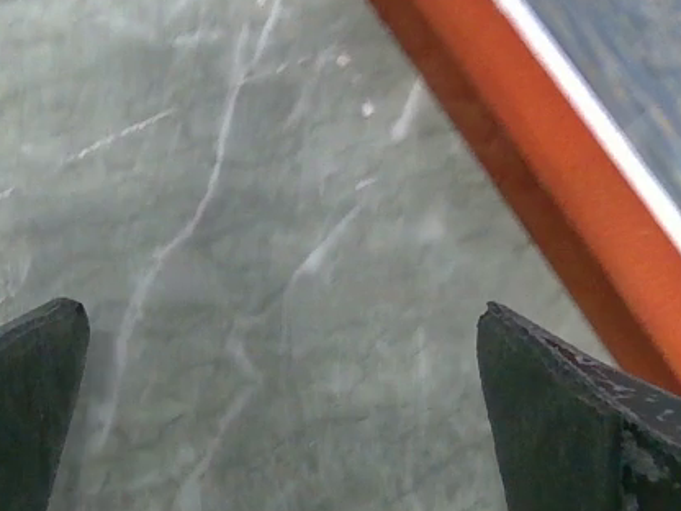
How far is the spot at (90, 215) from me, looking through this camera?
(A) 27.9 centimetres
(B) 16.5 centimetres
B
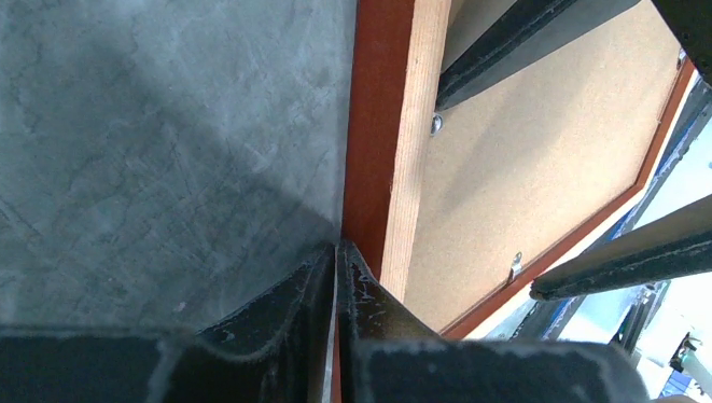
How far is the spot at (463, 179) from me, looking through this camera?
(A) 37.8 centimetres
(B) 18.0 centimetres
B
